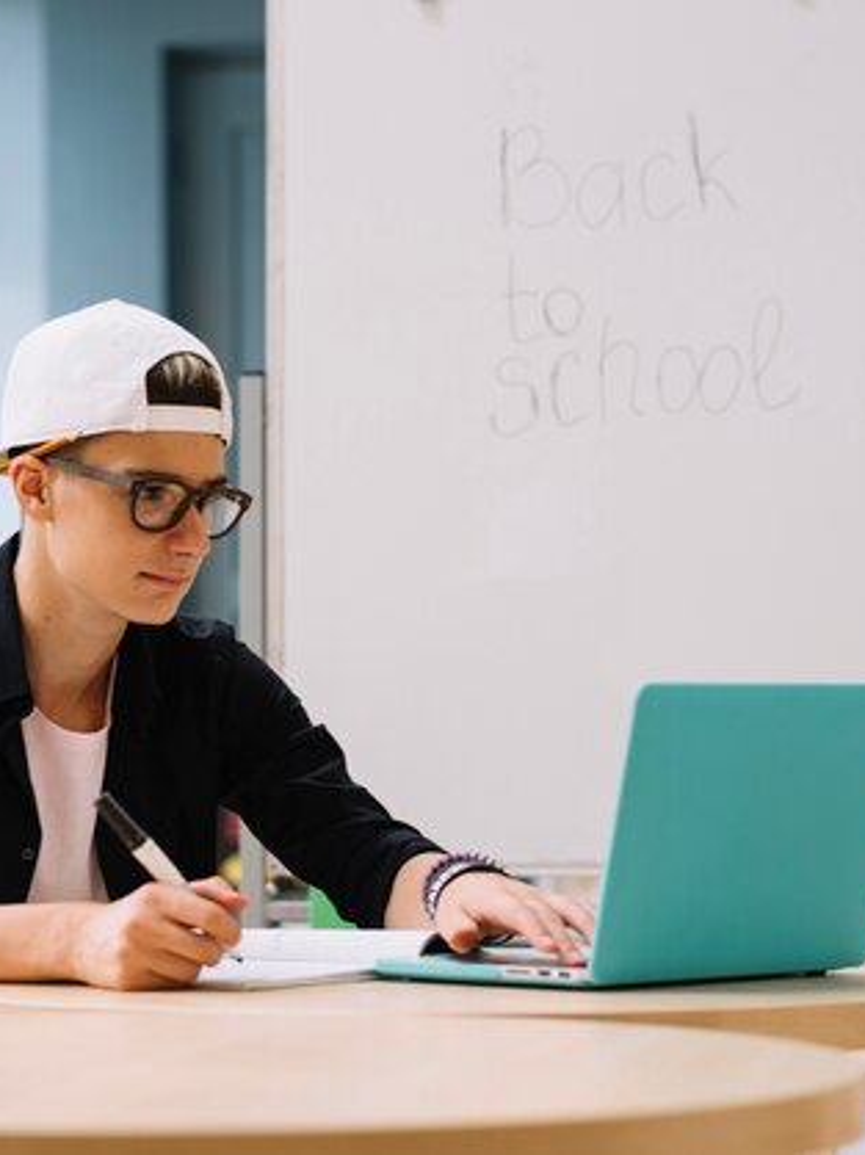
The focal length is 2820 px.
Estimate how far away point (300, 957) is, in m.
1.870
